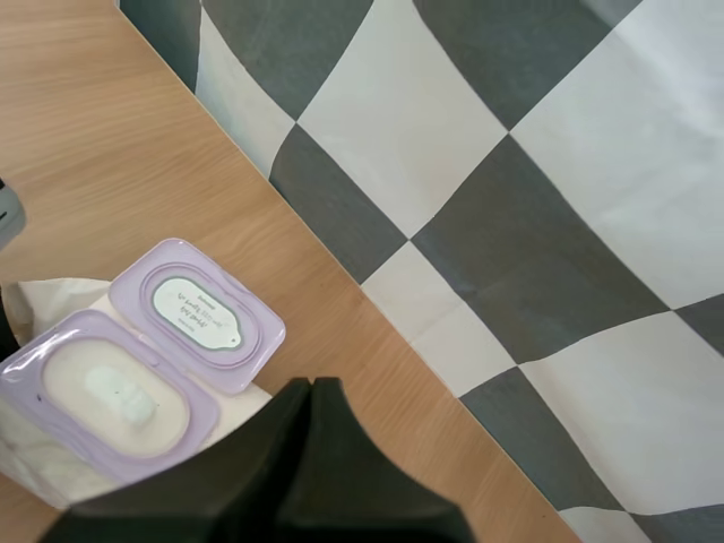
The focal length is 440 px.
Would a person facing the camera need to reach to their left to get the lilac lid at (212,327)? no
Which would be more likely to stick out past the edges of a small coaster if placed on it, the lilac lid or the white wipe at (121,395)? the lilac lid
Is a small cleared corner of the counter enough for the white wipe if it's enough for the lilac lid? yes
